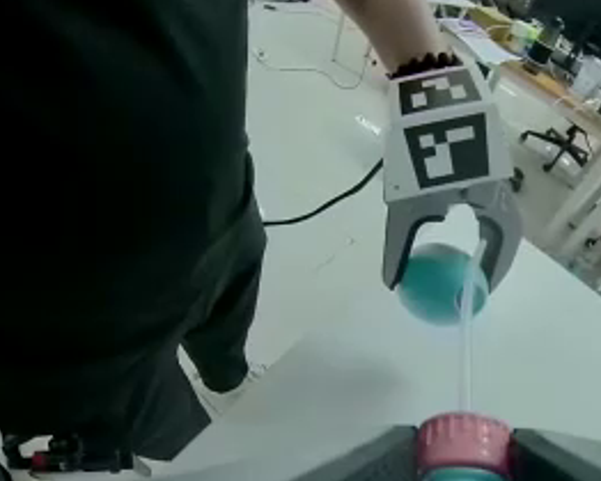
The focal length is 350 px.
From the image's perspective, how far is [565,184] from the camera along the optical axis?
1.861m

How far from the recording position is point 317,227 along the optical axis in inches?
61.87

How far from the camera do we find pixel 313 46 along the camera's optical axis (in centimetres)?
283.0

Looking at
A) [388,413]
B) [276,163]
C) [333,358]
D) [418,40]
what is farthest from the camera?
[276,163]

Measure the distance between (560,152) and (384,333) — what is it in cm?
240.8

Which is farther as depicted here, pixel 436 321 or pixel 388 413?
pixel 388 413

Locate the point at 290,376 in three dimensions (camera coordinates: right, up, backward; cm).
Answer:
(-1.8, -14.8, -38.5)

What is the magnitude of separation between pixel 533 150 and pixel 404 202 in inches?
96.18

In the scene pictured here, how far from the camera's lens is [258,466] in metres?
0.080

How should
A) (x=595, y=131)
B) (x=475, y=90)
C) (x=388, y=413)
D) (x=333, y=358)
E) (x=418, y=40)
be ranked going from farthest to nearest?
(x=595, y=131) > (x=333, y=358) > (x=388, y=413) > (x=418, y=40) > (x=475, y=90)

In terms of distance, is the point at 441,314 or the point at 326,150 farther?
the point at 326,150

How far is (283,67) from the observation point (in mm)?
2560

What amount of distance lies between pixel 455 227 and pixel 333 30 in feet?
10.553

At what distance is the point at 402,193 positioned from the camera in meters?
0.234

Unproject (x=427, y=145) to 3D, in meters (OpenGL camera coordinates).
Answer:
(0.074, 0.060, -0.202)

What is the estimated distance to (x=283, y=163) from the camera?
1896mm

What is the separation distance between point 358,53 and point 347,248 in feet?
6.851

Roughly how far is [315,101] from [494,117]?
2.256m

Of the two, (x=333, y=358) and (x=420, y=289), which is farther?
(x=333, y=358)

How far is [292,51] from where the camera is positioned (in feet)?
9.013

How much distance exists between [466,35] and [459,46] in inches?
2.89

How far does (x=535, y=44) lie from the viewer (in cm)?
105.7

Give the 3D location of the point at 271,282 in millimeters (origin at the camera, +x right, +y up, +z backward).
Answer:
(-113, -162, -1417)
